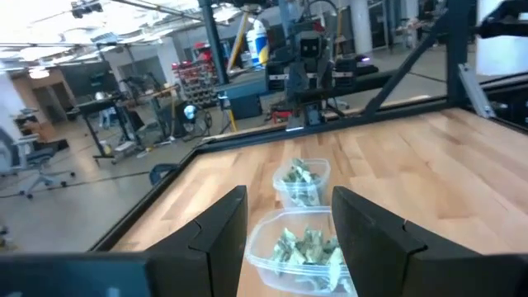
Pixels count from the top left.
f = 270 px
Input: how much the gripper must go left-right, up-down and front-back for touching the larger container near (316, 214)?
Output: 47 mm right, 120 mm down and 169 mm forward
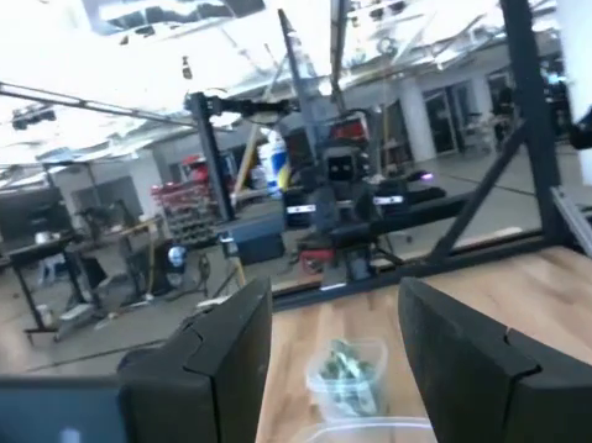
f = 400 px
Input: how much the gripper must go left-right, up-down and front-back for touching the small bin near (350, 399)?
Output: 34 mm right, 212 mm down and 184 mm forward
